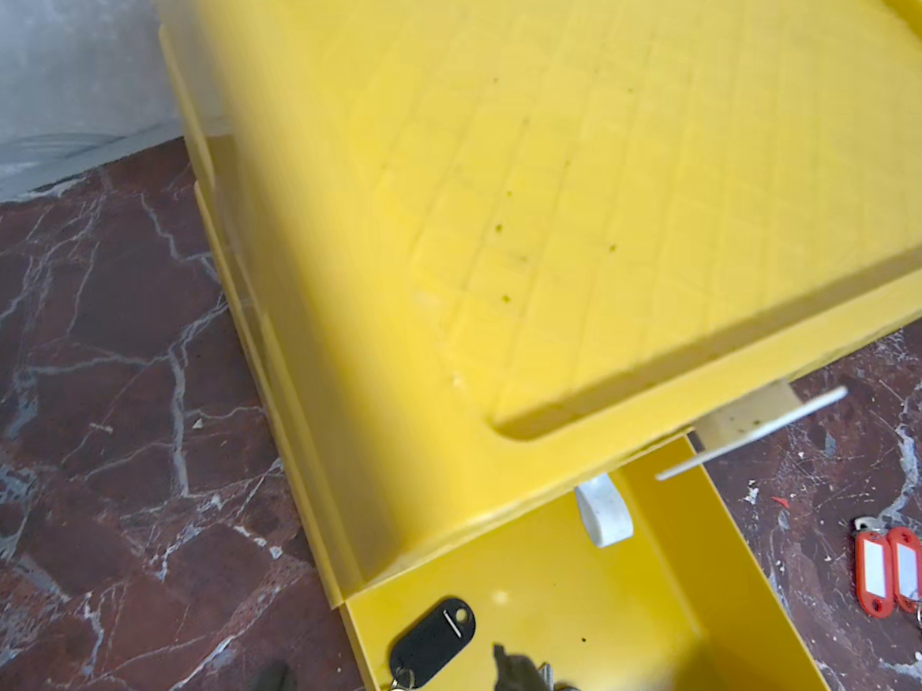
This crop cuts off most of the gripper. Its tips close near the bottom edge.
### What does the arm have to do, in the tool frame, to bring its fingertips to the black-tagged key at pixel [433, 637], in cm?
Go 1.9 cm to the right, 13.7 cm down and 12.1 cm forward.

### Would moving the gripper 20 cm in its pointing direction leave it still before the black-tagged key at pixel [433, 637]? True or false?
False.

